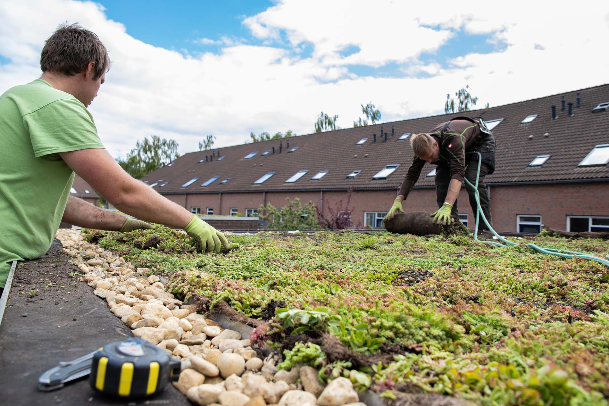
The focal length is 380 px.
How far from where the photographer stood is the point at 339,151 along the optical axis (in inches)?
764

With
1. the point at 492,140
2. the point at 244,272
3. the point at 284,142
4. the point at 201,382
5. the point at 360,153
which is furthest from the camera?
the point at 284,142

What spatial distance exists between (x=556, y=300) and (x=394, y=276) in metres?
0.87

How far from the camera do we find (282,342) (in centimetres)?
142

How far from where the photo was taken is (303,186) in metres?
17.9

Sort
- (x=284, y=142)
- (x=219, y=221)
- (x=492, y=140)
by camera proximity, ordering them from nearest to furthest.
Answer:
(x=492, y=140) → (x=219, y=221) → (x=284, y=142)

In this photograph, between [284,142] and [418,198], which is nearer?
[418,198]

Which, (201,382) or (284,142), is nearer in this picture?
(201,382)

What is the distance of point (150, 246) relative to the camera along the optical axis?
132 inches

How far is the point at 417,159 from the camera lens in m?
5.62

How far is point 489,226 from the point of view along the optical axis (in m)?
4.75

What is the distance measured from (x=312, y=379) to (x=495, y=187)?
1315cm

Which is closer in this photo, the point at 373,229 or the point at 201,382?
the point at 201,382

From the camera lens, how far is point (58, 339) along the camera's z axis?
1363 millimetres

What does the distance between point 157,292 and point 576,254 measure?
3.41 meters

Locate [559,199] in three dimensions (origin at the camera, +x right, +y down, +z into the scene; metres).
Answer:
(7.73, -0.11, 11.57)

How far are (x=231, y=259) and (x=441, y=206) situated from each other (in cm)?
381

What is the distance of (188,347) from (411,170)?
4.83m

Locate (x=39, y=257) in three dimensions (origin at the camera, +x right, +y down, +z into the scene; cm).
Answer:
(-183, 38, 263)

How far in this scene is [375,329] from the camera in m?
1.34

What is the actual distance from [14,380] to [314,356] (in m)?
0.86

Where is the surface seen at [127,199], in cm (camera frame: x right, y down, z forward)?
(-99, -2, 213)

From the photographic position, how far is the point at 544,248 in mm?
3879
